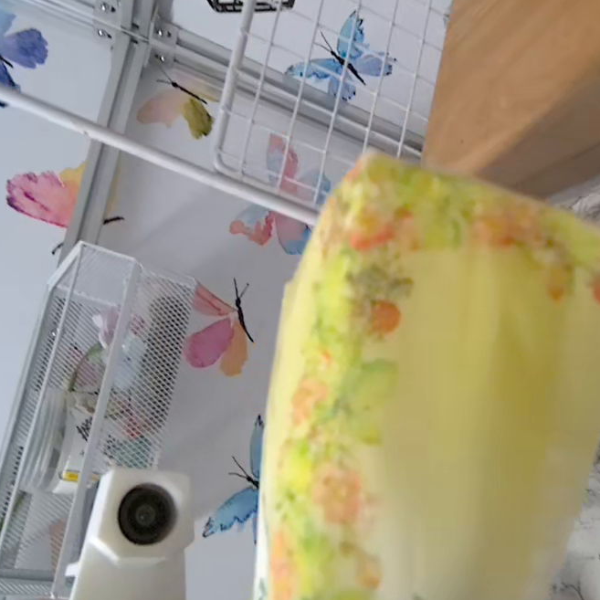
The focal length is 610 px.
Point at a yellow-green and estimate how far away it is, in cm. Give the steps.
Pixel: (457, 298)
Edge pixels: (261, 519), (549, 581)
Span in the image = √((549 − 261)² + (581 − 519)²) = 295 px
Real span ≈ 3.5 cm
Distance from the camera = focal length × real span ÷ span in the image = 610 × 3.5 ÷ 295 = 7.2 cm
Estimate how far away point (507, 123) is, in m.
0.171
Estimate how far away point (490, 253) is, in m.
0.072
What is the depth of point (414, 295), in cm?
7.0
